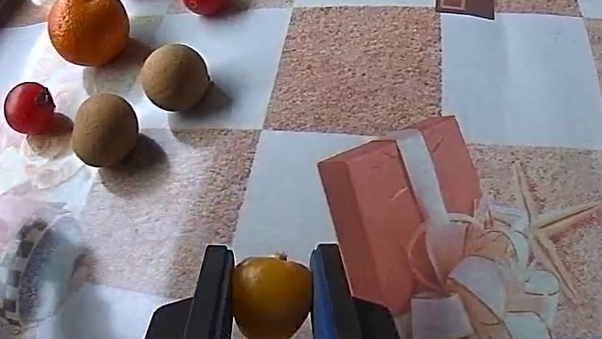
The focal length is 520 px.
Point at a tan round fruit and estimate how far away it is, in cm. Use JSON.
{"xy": [176, 79], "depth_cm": 18.8}
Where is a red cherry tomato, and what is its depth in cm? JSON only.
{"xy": [29, 109], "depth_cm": 20.7}
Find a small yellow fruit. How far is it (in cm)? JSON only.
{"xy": [269, 288], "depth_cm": 10.7}
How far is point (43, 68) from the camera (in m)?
0.242
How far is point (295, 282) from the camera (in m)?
0.108
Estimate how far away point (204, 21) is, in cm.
23.4
